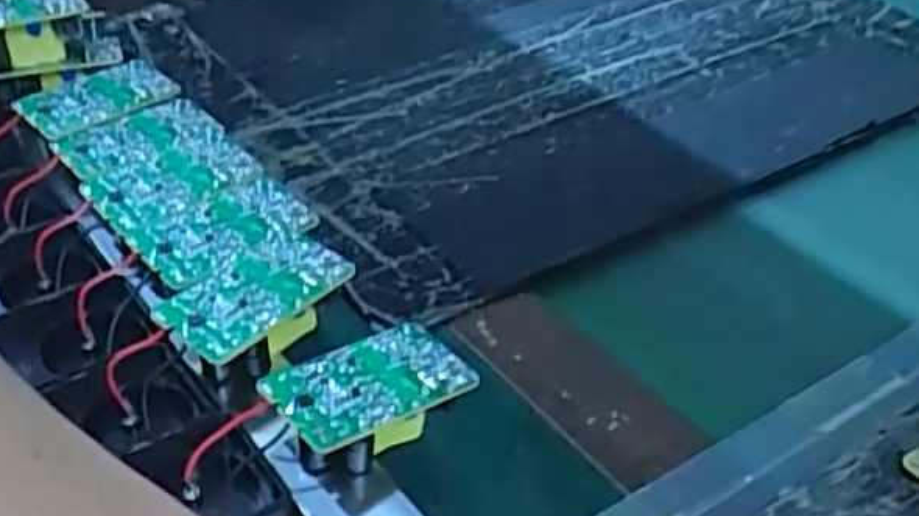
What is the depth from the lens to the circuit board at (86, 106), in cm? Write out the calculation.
Edges: (28, 123), (164, 74)
Actual span parallel to the image plane ≈ 6.3 cm
Apparent span = √((164 - 28)² + (123 - 74)²) = 145 px
Focal length ≈ 970 px
Depth = focal length · actual span / apparent span = 970 · 6.3 / 145 = 42.1 cm
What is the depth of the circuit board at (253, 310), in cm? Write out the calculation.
Edges: (182, 343), (332, 250)
Actual span parallel to the image plane ≈ 6.0 cm
Apparent span = √((332 - 182)² + (343 - 250)²) = 176 px
Depth = focal length · actual span / apparent span = 970 · 6.0 / 176 = 33.1 cm
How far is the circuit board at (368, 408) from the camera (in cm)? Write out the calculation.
Edges: (304, 467), (468, 364)
Actual span parallel to the image plane ≈ 6.2 cm
Apparent span = √((468 - 304)² + (467 - 364)²) = 194 px
Depth = focal length · actual span / apparent span = 970 · 6.2 / 194 = 31.0 cm
